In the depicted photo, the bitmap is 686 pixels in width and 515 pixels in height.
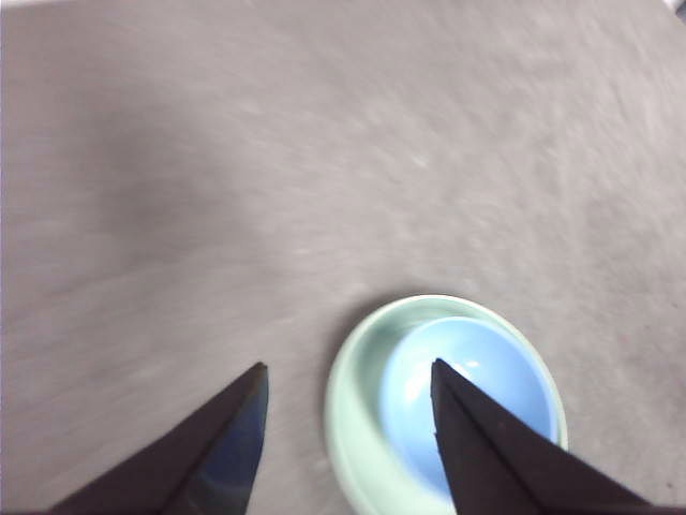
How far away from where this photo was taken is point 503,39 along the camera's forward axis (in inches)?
24.35

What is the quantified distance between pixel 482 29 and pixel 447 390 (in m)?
0.62

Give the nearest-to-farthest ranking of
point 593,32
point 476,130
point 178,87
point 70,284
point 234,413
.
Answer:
point 234,413 → point 70,284 → point 178,87 → point 476,130 → point 593,32

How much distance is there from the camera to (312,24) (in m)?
0.54

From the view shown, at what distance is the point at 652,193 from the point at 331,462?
1.605 ft

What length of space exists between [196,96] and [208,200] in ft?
0.37

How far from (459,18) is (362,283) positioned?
38.6 centimetres

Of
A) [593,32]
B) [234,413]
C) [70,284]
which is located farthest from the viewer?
[593,32]

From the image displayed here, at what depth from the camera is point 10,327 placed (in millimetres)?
349

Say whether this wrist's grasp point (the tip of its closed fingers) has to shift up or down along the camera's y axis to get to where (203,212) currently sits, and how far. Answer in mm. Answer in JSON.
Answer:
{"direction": "up", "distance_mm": 69}

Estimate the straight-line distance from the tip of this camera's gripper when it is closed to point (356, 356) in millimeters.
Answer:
276

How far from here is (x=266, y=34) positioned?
1.696 ft

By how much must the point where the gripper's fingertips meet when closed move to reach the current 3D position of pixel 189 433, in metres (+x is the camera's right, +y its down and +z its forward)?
(-0.030, 0.002, -0.036)

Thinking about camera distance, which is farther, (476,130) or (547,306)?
(476,130)

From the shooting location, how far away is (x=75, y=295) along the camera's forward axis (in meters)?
0.37

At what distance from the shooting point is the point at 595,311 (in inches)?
19.43

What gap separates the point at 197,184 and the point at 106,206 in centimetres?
7.5

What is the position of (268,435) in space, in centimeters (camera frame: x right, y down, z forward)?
(-6.2, 13.3, 36.7)

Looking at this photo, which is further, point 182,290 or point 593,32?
point 593,32

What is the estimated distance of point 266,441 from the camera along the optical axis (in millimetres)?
365

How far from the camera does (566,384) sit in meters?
0.45

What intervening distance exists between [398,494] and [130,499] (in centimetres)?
34.1

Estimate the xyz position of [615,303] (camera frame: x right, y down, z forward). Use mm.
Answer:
(273, 46, 505)

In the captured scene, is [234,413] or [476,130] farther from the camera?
[476,130]

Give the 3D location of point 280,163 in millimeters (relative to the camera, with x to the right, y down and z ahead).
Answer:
(-67, -90, 461)

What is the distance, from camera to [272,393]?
1.245ft

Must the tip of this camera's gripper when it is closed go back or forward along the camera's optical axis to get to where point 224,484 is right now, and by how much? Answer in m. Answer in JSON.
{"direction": "back", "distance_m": 0.031}
